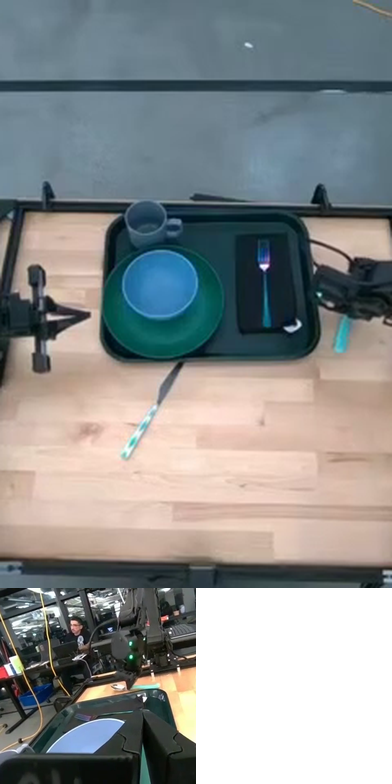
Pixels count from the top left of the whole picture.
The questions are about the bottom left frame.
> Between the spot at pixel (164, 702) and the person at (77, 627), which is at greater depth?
The person at (77, 627), I'd say.
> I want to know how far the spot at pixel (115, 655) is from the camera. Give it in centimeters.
It's about 52.3 centimeters away.
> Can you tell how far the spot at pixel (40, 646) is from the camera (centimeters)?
It's about 350.1 centimeters away.
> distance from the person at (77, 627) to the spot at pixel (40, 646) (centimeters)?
About 110.0 centimeters, straight-line.
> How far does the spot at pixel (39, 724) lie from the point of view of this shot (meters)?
Its depth is about 2.711 meters.
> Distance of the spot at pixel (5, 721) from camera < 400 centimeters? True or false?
True.
